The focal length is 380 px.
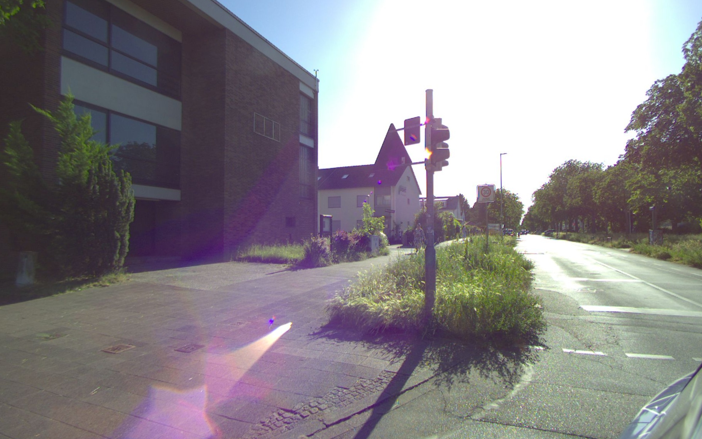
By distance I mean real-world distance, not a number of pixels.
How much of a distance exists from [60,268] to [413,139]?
381 inches

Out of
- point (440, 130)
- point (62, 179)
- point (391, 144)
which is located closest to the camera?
point (440, 130)

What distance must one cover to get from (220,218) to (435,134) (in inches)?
483

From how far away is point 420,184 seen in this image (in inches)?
1985

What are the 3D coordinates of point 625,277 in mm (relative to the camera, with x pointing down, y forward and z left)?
(1647, 11341, -8056)

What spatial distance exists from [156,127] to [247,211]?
4799 millimetres

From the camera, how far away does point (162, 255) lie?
16355mm

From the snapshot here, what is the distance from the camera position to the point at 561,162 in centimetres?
6875

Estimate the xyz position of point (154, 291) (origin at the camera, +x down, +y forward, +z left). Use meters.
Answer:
(1.61, 8.89, 4.60)

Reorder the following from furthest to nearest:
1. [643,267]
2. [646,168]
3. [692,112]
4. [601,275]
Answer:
[646,168] → [692,112] → [643,267] → [601,275]

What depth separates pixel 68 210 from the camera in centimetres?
928

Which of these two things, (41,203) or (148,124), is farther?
(148,124)

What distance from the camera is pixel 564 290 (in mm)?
9400

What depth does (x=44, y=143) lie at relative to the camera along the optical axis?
11374 millimetres

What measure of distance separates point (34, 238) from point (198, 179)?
23.4 feet

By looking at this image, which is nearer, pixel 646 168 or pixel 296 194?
pixel 296 194

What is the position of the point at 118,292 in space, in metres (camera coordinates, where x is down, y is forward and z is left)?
(1.61, 8.76, 5.35)

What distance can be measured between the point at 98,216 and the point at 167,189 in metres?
6.23

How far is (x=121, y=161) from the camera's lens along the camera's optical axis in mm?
13699

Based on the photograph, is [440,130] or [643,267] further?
[643,267]

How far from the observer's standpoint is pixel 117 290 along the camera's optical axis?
9.02 meters

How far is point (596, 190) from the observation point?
38.8m

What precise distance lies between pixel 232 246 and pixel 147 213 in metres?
4.20
